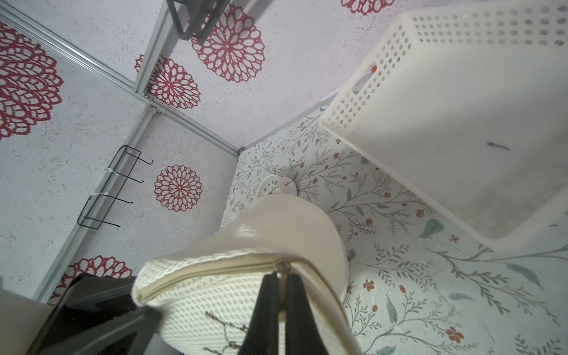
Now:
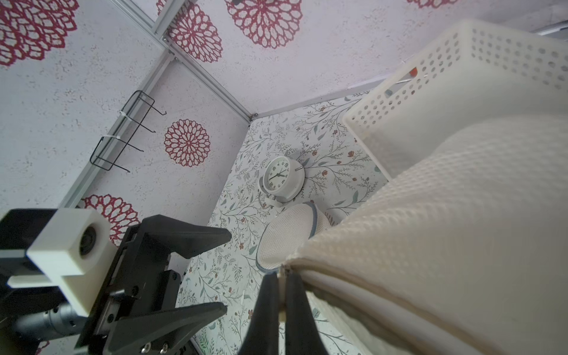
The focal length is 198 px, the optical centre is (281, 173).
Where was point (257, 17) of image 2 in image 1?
[225, 57]
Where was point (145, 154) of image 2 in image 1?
[135, 206]
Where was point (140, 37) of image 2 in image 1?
[122, 99]
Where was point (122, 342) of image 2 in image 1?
out of view
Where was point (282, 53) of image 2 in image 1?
[254, 84]
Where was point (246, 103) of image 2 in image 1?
[231, 139]
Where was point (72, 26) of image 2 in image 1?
[57, 99]
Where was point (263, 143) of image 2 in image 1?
[252, 171]
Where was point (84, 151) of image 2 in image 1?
[71, 214]
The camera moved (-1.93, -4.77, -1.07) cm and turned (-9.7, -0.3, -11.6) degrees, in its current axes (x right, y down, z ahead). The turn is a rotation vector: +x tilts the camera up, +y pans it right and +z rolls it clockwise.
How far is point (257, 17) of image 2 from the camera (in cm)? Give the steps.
In image 1: (225, 57)
Lens distortion: small, but non-square pixels can throw off triangulation
Estimated depth ≈ 52.2 cm
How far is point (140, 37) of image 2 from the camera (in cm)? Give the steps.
In image 1: (122, 99)
Lens distortion: small, but non-square pixels can throw off triangulation
Estimated depth ≈ 64.3 cm
